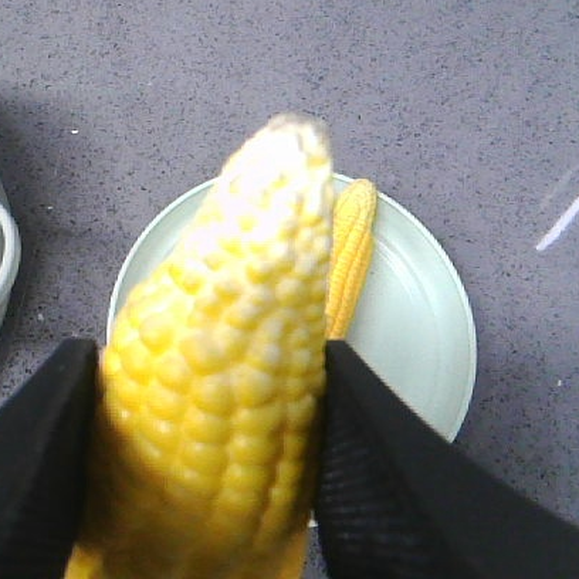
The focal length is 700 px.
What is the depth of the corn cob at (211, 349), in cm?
10.5
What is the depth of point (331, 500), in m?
0.102
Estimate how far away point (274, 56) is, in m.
0.478
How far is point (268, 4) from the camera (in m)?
0.498
